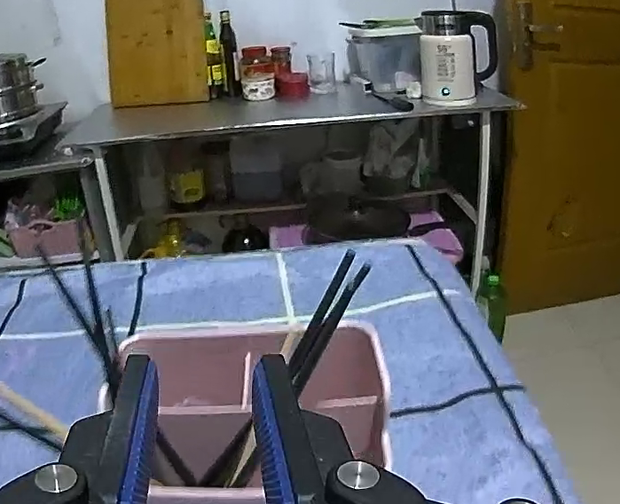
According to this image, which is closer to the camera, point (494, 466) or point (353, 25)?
point (494, 466)

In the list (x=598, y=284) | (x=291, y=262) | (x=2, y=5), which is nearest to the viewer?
(x=291, y=262)

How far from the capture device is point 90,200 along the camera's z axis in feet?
4.27

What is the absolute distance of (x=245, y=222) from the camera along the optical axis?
5.730 feet

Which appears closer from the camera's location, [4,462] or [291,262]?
[4,462]

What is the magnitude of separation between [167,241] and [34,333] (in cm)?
118.4

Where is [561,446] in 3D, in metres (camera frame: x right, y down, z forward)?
(0.655, 0.482, 1.220)

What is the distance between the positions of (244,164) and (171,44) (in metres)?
0.43

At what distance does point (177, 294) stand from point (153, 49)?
3.841 feet

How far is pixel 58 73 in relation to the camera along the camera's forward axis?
156.7 centimetres

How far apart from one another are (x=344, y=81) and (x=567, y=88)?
0.70m

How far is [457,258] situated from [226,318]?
3.476 feet

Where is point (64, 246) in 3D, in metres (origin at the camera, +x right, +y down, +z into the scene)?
(-0.640, -0.013, 1.330)

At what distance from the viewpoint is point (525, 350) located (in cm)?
156.0

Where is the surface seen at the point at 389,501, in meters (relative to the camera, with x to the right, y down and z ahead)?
(0.013, 0.037, 0.076)

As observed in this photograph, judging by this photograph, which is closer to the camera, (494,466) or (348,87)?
(494,466)

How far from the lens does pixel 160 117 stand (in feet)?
4.62

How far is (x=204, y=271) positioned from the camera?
0.65 metres

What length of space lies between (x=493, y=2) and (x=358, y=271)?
1461 millimetres

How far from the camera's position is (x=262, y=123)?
50.73 inches

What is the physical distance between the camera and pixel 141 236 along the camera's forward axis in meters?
1.65

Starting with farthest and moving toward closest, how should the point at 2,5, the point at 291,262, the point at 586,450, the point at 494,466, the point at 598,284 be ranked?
the point at 598,284 > the point at 2,5 > the point at 586,450 > the point at 291,262 > the point at 494,466

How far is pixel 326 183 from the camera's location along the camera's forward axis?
1.68m
